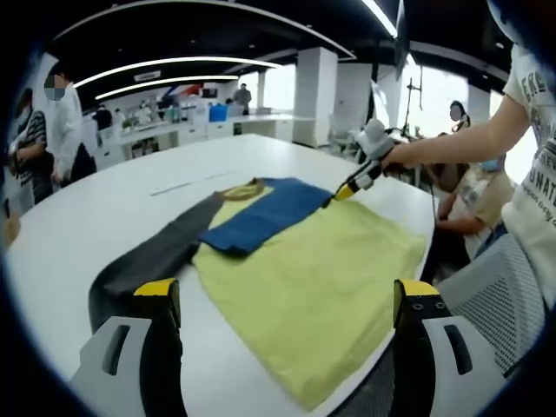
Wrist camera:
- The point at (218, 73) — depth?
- 199.3 in or so.
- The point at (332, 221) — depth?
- 13.9 in or so.
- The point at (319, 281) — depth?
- 9.0 in or so.
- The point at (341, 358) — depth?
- 5.3 in or so.
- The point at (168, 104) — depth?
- 174.6 in or so.
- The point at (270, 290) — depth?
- 8.4 in or so.
